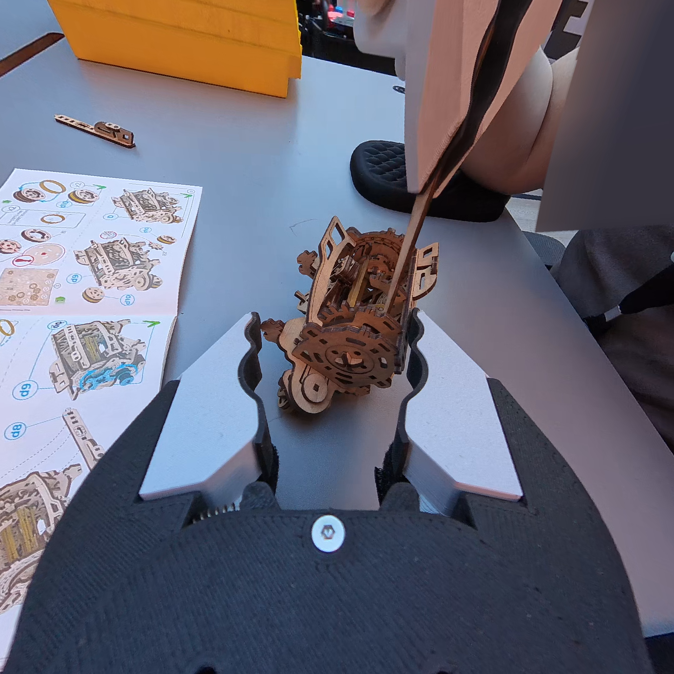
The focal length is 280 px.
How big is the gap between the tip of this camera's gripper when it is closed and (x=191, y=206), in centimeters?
18.8

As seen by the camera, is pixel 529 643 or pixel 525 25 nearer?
pixel 529 643

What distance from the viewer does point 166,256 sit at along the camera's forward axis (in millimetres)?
205

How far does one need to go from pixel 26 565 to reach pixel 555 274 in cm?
45.2

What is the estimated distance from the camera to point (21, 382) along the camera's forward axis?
5.69 inches

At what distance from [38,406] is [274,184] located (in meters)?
0.257

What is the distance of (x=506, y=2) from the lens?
0.089 m

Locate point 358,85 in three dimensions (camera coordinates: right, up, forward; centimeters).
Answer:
(4.0, 45.4, 50.9)

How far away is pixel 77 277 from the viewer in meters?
0.184

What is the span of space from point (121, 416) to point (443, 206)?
33.1 centimetres

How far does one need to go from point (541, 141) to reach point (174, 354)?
14.85 inches

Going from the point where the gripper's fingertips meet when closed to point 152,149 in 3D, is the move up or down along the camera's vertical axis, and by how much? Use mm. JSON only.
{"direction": "up", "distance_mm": 175}

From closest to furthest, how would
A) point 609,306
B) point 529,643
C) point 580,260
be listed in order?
point 529,643 → point 609,306 → point 580,260

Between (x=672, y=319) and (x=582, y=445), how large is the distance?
4.62 inches

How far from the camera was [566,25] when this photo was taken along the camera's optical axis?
1.741ft

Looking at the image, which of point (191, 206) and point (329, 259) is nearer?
point (329, 259)

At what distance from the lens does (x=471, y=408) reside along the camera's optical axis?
0.079 meters

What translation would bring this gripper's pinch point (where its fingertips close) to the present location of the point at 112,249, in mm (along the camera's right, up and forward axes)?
(-159, 48, 48)

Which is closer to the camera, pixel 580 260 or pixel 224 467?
pixel 224 467

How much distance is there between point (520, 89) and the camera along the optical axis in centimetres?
24.9

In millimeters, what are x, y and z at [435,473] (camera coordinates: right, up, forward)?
(22, -31, 64)

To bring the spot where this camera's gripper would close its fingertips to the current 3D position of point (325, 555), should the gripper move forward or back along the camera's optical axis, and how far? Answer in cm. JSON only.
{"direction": "back", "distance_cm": 10.5}

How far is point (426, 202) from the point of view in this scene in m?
0.111

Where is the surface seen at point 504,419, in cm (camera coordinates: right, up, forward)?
(4.5, -2.2, 7.6)

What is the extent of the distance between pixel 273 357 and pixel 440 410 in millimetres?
127

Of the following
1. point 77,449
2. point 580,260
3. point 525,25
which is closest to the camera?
point 525,25

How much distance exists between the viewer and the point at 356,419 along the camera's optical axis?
0.562 ft
